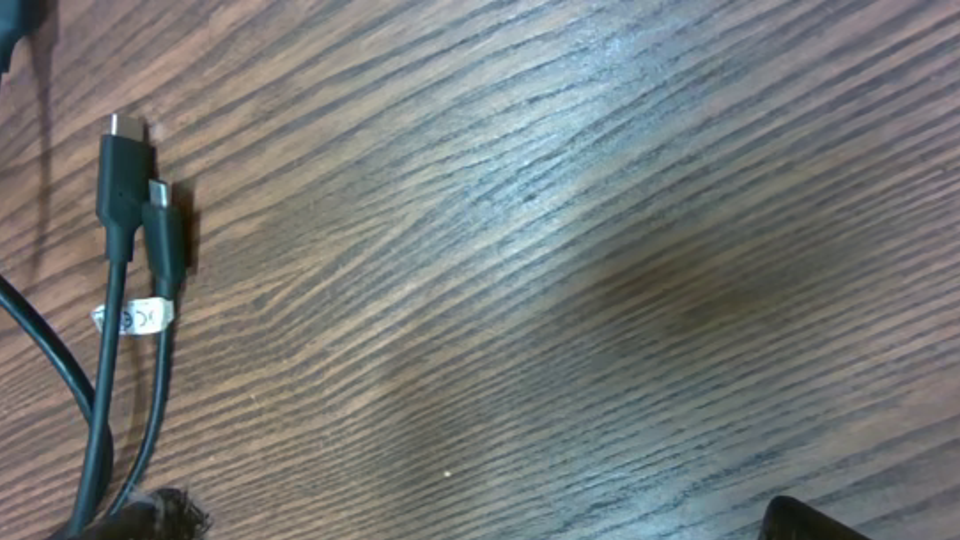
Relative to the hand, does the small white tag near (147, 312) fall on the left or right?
left
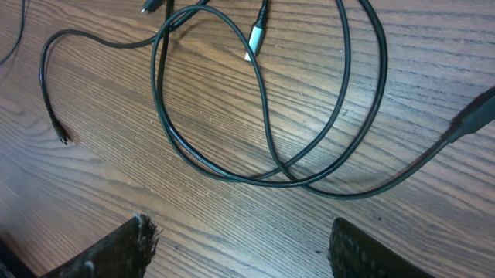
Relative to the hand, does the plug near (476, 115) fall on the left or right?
right
